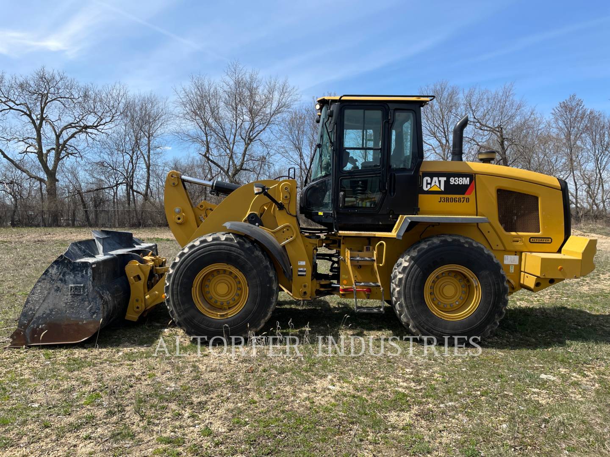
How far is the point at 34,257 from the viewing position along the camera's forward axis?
445 inches

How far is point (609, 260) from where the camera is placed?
11609 millimetres

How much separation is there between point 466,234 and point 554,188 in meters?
1.34

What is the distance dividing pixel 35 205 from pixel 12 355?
26398 millimetres

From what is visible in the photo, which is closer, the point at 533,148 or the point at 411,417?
the point at 411,417

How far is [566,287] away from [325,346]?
6277 millimetres

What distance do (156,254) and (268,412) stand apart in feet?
14.7

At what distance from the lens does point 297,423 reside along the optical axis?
3.11 meters

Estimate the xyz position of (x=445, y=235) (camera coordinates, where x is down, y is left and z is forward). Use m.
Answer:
(0.09, -1.75, 4.97)

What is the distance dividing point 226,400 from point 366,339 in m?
2.18

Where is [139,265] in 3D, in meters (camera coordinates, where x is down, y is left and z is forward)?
(0.50, 2.20, 5.30)

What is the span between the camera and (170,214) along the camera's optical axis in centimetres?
555

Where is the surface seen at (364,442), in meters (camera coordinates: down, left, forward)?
(1.56, -0.43, 2.91)

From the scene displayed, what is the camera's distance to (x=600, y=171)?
34.2 metres

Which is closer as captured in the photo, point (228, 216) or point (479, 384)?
point (479, 384)

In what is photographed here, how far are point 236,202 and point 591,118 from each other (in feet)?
128

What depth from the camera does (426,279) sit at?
191 inches

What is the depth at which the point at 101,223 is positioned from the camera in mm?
27406

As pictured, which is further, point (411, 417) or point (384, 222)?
point (384, 222)

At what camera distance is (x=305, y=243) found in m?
5.43

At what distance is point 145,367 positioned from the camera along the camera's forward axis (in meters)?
4.10

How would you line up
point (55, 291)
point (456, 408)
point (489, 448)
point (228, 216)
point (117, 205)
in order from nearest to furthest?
point (489, 448)
point (456, 408)
point (55, 291)
point (228, 216)
point (117, 205)

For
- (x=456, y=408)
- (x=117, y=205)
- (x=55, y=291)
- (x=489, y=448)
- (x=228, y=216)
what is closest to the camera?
(x=489, y=448)
